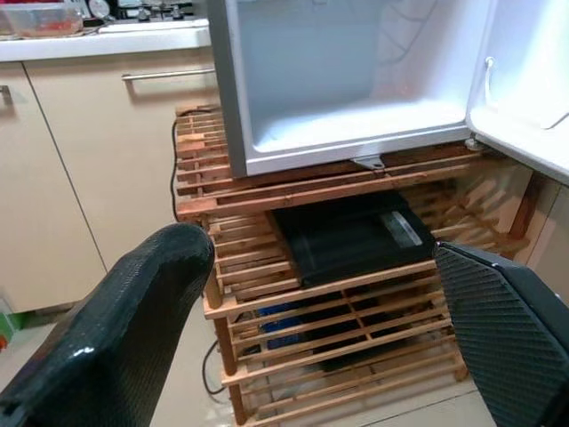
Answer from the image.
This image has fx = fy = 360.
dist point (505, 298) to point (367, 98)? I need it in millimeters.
approx 659 mm
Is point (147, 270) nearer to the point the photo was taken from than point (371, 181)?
yep
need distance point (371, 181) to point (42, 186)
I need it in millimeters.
My estimate is 791 mm.
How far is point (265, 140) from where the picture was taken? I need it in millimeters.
Its depth is about 530 mm.
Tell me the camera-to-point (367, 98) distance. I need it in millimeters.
Around 678 mm.
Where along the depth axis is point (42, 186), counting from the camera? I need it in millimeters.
Point (42, 186) sits about 865 mm away.
